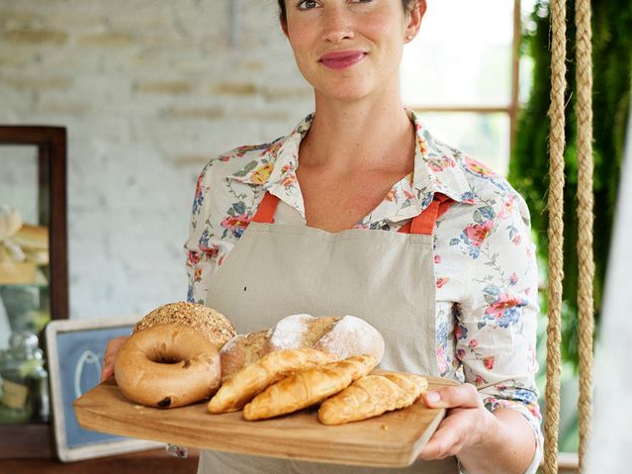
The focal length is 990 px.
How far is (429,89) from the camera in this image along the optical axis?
445 centimetres

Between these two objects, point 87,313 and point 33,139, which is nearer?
point 33,139

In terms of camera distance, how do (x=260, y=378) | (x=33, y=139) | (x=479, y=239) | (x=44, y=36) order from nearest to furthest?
(x=260, y=378) < (x=479, y=239) < (x=33, y=139) < (x=44, y=36)

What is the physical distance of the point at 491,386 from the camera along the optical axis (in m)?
1.39

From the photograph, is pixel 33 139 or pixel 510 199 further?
pixel 33 139

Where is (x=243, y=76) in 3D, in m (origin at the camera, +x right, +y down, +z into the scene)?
(-0.29, -0.64, 3.91)

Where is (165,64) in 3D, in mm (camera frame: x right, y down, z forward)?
(-592, -678, 3868)

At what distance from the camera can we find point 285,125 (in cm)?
393

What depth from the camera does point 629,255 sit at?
600 millimetres

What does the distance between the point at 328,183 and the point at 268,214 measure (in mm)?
104

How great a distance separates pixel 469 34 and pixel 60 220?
2.61 m

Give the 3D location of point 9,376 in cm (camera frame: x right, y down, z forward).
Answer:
(-72, 33, 228)

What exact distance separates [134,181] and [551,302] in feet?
9.70

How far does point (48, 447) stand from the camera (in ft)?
7.30

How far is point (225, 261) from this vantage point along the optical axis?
1.51 m

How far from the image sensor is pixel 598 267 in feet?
10.9

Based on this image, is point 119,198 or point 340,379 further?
point 119,198

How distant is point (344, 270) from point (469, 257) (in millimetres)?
175

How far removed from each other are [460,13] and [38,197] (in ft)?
8.50

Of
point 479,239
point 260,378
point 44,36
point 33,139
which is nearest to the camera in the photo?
point 260,378

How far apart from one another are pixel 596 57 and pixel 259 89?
4.27 ft

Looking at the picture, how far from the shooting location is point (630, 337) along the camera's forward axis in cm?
60

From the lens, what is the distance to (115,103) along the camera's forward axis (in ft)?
12.6
